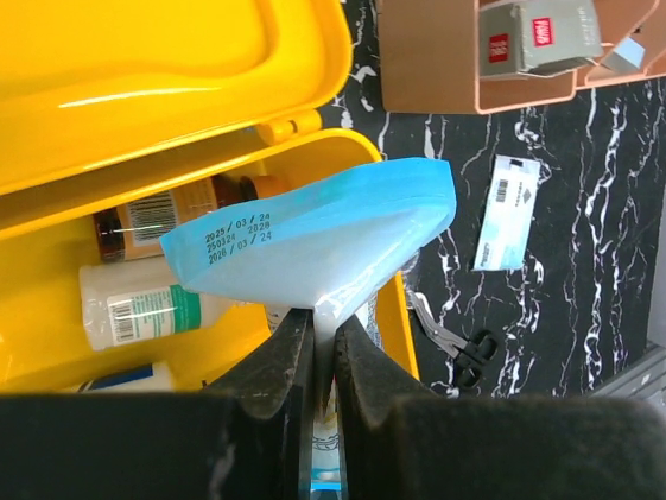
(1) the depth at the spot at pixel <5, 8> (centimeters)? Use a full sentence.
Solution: The spot at pixel <5, 8> is at a depth of 15 cm.
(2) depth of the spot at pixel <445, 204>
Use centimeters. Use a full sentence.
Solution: Seen from the camera, the spot at pixel <445, 204> lies at a depth of 13 cm.
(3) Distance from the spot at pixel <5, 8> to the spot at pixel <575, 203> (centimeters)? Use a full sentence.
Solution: The actual distance between the spot at pixel <575, 203> and the spot at pixel <5, 8> is close to 47 cm.
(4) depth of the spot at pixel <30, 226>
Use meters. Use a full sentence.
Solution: In camera coordinates, the spot at pixel <30, 226> has a depth of 0.14 m.
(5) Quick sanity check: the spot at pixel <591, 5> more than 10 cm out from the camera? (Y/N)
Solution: Y
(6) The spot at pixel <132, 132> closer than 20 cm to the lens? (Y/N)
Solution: Y
